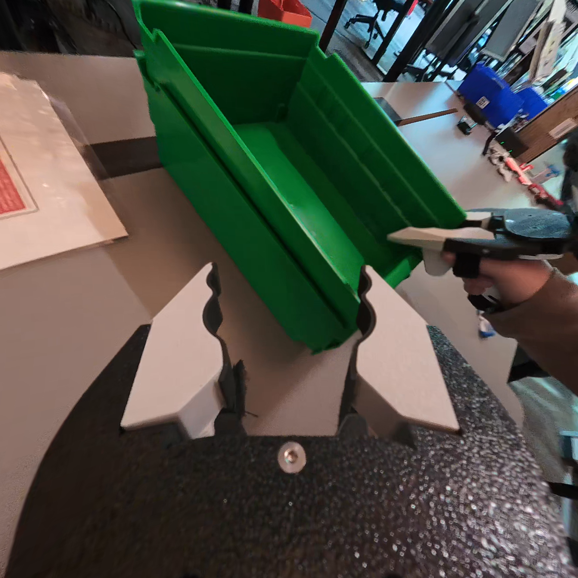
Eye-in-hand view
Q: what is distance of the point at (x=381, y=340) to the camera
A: The point at (x=381, y=340) sits about 3.2 inches away.
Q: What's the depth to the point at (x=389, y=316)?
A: Roughly 3.6 inches.
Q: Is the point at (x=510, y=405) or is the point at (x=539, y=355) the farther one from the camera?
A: The point at (x=510, y=405) is deeper.
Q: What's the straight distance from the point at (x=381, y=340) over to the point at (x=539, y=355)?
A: Roughly 13.3 inches in a straight line.
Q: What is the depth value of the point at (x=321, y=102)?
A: I'd say 12.2 inches.
